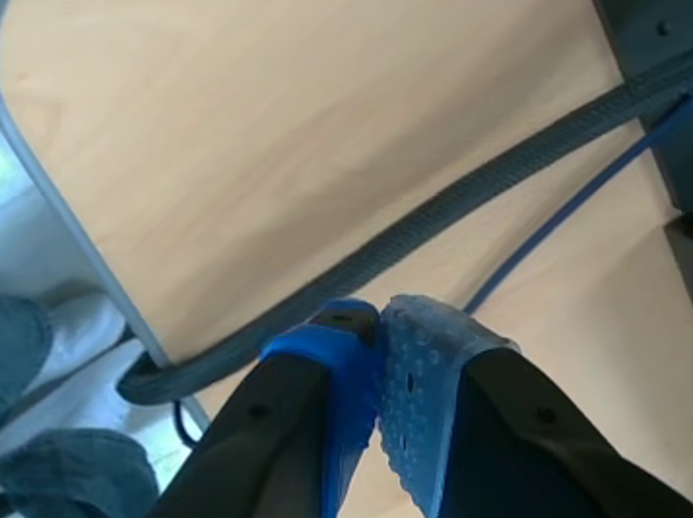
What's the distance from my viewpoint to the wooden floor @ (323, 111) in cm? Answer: About 33.5 cm
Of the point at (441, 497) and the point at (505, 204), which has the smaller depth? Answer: The point at (441, 497)
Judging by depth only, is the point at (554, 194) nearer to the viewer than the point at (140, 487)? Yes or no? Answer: Yes
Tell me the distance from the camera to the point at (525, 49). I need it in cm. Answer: About 33.5 cm
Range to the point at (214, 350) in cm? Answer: About 33.9 cm
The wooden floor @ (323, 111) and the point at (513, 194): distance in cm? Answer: About 9.4 cm
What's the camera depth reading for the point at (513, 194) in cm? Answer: About 35.2 cm
